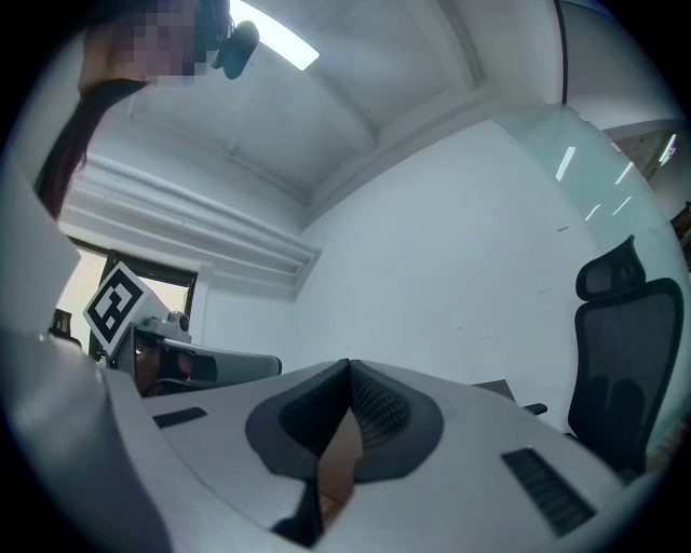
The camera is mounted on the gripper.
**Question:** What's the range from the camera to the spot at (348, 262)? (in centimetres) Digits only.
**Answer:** 154

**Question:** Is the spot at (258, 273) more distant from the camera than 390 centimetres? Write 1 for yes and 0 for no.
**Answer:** 0

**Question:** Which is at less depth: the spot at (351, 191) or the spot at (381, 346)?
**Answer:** spot at (381, 346)

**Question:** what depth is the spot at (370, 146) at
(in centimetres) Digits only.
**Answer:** 191

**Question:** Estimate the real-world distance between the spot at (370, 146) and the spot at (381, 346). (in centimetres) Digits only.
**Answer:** 246

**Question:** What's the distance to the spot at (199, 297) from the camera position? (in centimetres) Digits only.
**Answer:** 119

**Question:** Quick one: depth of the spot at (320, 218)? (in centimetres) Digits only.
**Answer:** 206

